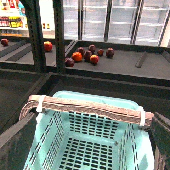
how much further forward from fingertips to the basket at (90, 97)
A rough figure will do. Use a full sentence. The axial distance from the jaws to the basket at (90, 97) is 33 cm.
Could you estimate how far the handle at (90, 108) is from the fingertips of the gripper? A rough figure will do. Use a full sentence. Right now, the handle at (90, 108) is 17 cm from the gripper tips.
